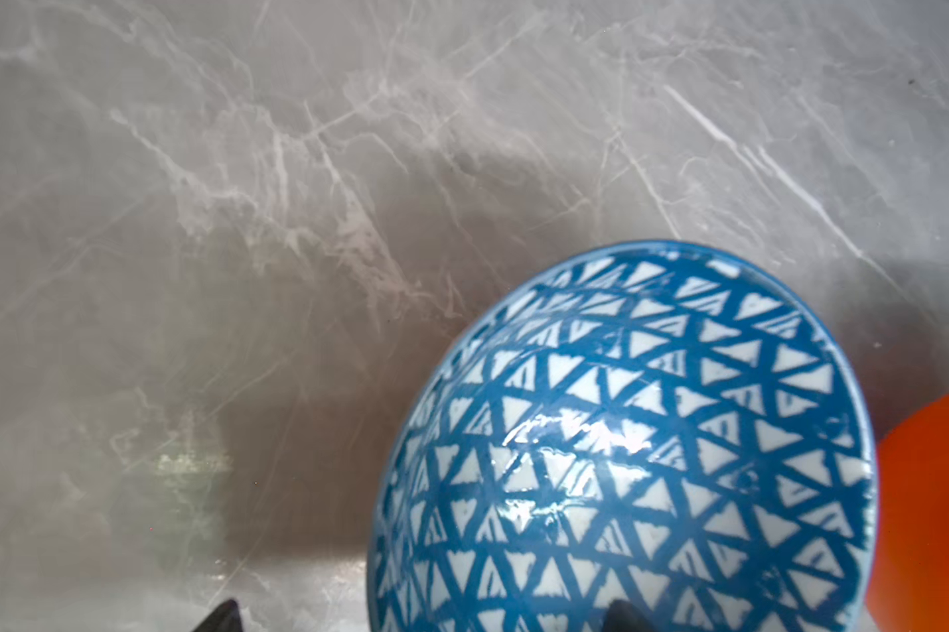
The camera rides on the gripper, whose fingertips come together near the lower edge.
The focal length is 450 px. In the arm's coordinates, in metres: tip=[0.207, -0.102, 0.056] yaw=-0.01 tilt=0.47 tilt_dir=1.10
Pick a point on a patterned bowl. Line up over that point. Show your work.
Patterned bowl: pixel (633, 451)
Spot straight below the gripper: (416, 592)
Offset right in the image ≈ 0.070 m
Offset up in the image ≈ 0.026 m
Image right, in the arm's axes = (cos(yaw), sin(yaw)) = (cos(-0.01), sin(-0.01)) = (1.000, -0.010)
Image up, in the arm's axes = (-sin(yaw), cos(yaw)) = (0.010, 1.000)
Move = offset right × image right + offset up × image up = 0.070 × (1.000, -0.010) + 0.026 × (0.010, 1.000) = (0.070, 0.025) m
Goal = tip + move = (0.207, -0.102) + (0.070, 0.025) = (0.277, -0.077) m
Length of the move = √(0.070² + 0.025²) = 0.074 m
Lined up before the move (within 0.02 m)? 0.074 ≥ 0.02, so no
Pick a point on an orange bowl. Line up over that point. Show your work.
Orange bowl: pixel (947, 489)
Spot straight below the gripper: (416, 592)
Offset right in the image ≈ 0.142 m
Offset up in the image ≈ 0.018 m
Image right, in the arm's axes = (cos(yaw), sin(yaw)) = (cos(-0.01), sin(-0.01)) = (1.000, -0.010)
Image up, in the arm's axes = (-sin(yaw), cos(yaw)) = (0.010, 1.000)
Move = offset right × image right + offset up × image up = 0.142 × (1.000, -0.010) + 0.018 × (0.010, 1.000) = (0.142, 0.017) m
Goal = tip + move = (0.207, -0.102) + (0.142, 0.017) = (0.349, -0.085) m
Length of the move = √(0.142² + 0.017²) = 0.143 m
Lined up before the move (within 0.02 m)? 0.143 ≥ 0.02, so no
